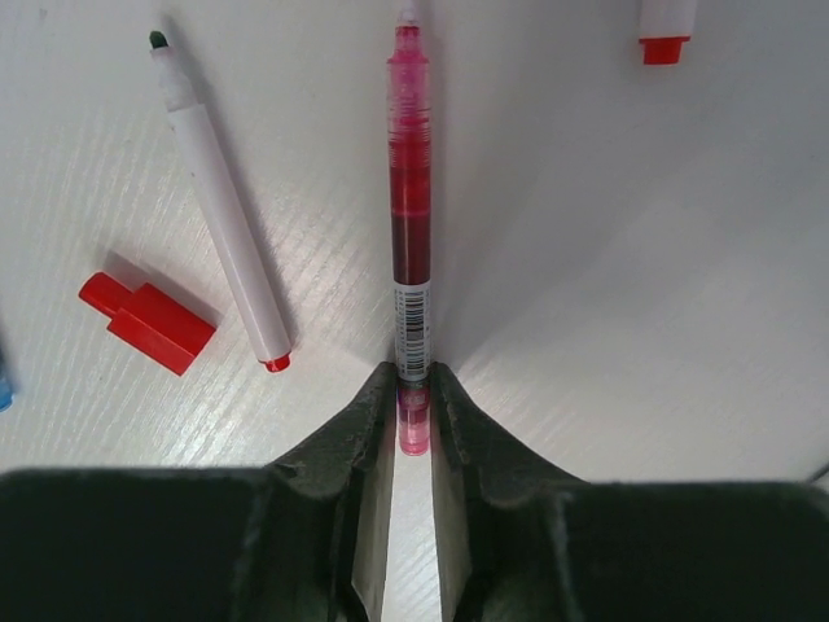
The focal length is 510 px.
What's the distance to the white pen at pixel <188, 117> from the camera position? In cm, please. 11.2 cm
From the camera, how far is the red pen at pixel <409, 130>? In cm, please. 11.0 cm
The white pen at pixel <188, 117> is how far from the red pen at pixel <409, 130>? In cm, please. 4.9 cm
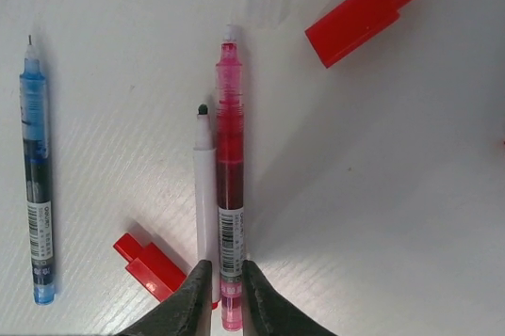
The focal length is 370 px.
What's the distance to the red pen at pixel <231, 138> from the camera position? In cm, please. 12.8 cm
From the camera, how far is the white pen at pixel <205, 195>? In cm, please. 13.7 cm
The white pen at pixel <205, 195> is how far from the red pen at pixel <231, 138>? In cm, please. 2.3 cm
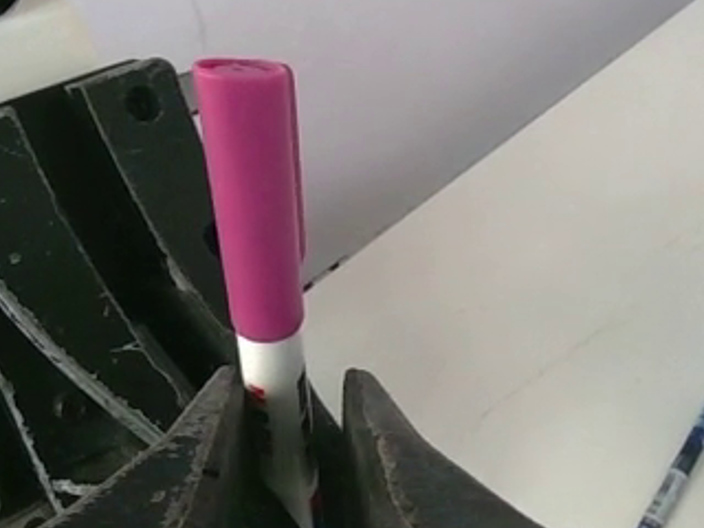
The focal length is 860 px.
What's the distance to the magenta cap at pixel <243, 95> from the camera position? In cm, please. 10.2 cm
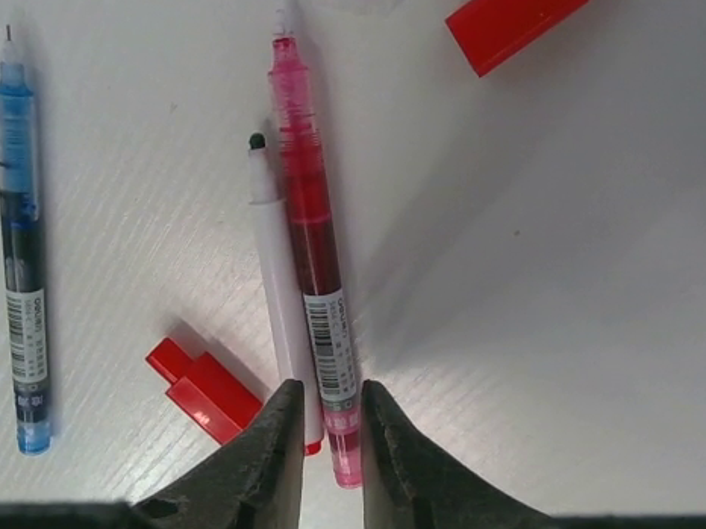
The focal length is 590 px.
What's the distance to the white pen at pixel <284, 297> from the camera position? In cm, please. 14.9 cm
